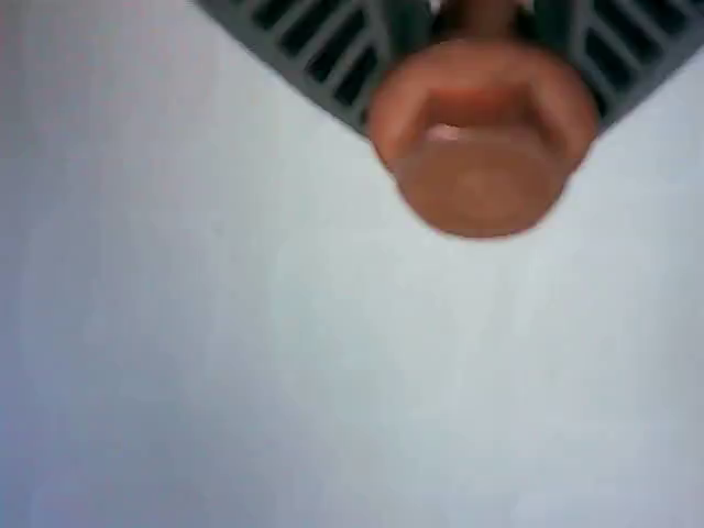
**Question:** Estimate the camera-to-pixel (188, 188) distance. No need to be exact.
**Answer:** roughly 30 cm

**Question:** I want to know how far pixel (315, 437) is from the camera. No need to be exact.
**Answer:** roughly 29 cm

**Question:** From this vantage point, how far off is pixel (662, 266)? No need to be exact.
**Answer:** roughly 28 cm

